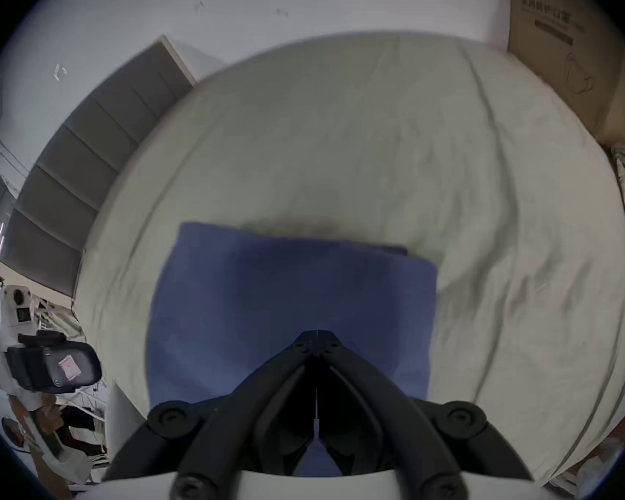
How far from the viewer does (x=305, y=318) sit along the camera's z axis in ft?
0.48

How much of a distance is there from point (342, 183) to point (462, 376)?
19.5cm

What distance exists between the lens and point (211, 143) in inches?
11.81

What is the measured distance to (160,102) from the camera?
0.60 metres

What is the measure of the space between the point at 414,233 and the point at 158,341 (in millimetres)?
288

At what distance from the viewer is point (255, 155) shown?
24.6 centimetres

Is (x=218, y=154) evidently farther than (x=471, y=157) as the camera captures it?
Yes

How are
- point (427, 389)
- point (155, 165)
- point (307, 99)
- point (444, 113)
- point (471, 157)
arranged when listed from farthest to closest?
point (155, 165), point (307, 99), point (444, 113), point (471, 157), point (427, 389)

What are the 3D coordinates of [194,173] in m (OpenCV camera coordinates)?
(-0.184, -0.118, 0.276)

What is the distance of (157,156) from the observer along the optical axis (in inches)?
14.64

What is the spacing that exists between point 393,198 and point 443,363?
0.14 metres

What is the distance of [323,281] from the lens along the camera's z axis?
15.2 centimetres

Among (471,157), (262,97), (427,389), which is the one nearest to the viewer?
(427,389)

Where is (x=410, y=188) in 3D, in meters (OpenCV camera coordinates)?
(0.090, -0.056, 0.171)

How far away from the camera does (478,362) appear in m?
0.10

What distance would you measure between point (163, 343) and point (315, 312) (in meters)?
0.18

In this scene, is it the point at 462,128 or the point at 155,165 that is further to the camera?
the point at 155,165

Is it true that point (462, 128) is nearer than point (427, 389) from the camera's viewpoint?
No

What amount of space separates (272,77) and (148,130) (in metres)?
0.61

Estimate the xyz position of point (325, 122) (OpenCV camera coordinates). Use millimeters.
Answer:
(16, -167, 239)

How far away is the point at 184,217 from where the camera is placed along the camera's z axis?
24.1cm

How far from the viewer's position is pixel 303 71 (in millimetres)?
337

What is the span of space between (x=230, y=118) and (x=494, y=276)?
1.465 feet
